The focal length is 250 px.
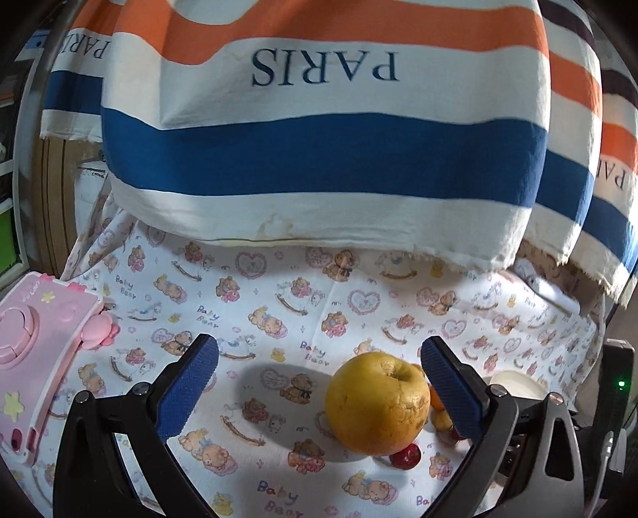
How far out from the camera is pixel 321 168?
0.567 ft

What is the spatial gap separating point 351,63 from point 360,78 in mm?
17

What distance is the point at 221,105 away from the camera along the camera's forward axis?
15.8cm

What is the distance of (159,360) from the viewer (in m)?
0.189

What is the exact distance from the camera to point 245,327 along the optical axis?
27.0 cm

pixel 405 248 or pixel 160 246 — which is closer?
pixel 405 248

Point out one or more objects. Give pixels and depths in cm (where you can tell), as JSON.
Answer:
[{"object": "pink box", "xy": [36, 359]}, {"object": "pear", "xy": [377, 405], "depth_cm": 14.5}, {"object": "bear-print cloth", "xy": [319, 295], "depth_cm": 27.3}]

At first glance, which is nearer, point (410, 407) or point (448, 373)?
point (448, 373)

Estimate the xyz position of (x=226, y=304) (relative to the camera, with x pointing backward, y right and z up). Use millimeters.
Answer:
(-278, -110, -47)

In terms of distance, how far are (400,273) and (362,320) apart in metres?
0.071

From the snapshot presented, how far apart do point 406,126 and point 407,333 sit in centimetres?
23.6

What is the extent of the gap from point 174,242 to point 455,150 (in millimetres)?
295

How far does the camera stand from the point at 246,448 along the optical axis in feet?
0.480

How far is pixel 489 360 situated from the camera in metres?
0.292

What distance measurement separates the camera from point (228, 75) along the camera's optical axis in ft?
0.465

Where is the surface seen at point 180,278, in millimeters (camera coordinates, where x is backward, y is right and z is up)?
(-264, -166, -15)

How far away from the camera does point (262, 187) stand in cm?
18.1

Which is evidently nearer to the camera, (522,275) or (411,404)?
(411,404)
